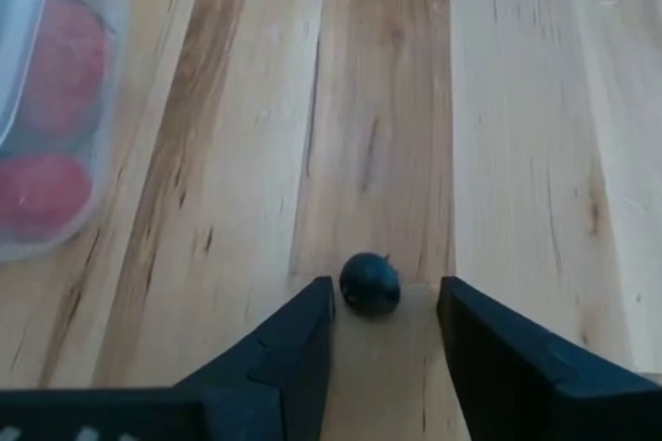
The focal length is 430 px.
What distance separates the small dark round ball from the camera? No need to be exact. It may not be in the frame, in which case answer "NOT_FOUND".

0.11 meters

